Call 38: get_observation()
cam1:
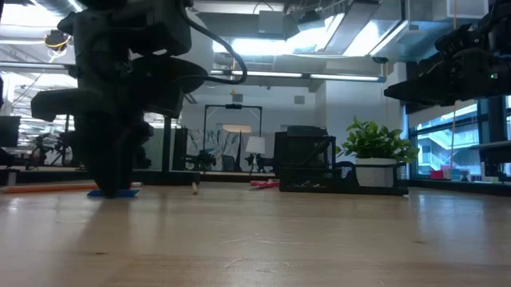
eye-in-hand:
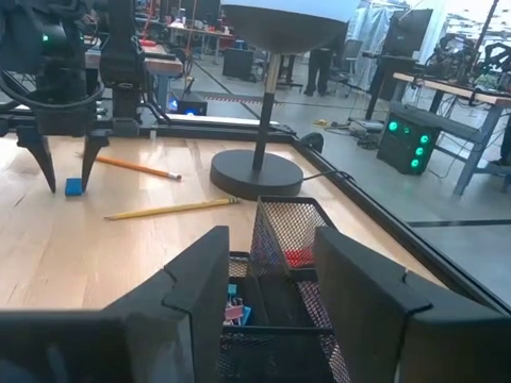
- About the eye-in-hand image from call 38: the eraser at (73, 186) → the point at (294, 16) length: 0.4 metres.
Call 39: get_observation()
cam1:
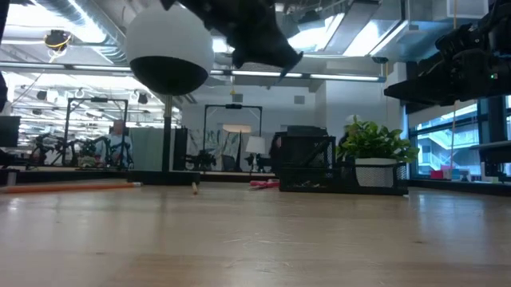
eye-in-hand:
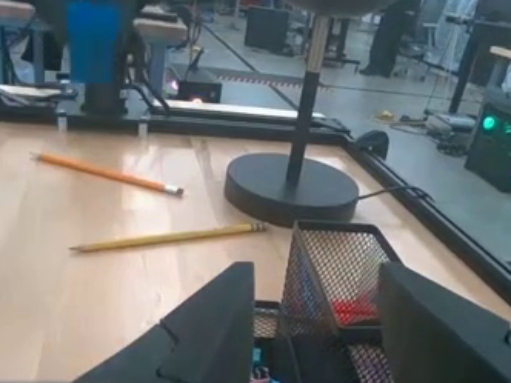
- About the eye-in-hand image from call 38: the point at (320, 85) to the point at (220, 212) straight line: 4.4 metres.
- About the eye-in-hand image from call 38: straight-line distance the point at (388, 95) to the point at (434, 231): 1.9 metres.
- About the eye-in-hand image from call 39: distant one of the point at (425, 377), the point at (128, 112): The point at (128, 112).
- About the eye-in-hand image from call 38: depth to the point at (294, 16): 0.4 metres.
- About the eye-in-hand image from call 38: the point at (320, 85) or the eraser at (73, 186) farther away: The point at (320, 85).
